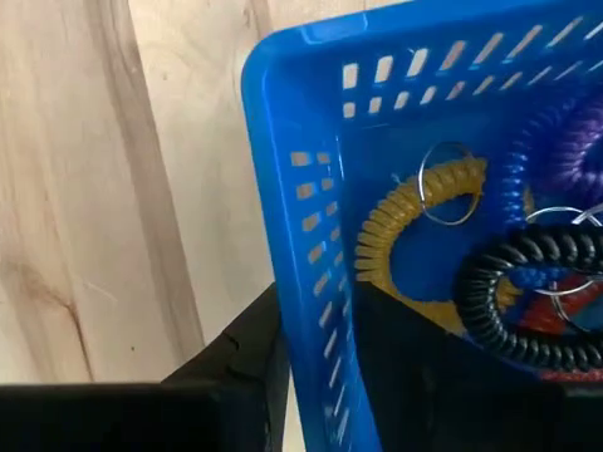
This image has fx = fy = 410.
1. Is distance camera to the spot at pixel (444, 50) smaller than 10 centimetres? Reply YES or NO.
YES
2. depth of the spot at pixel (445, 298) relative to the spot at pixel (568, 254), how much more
Approximately 3.0 centimetres
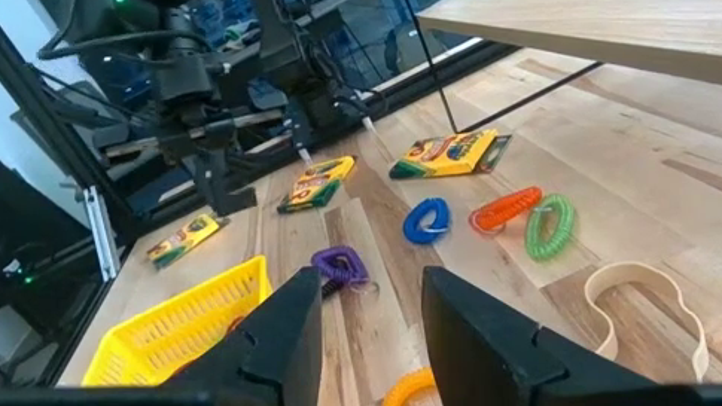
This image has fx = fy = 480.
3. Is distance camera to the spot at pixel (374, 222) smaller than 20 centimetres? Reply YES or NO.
NO
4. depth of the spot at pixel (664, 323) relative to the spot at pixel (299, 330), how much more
Approximately 18.2 centimetres
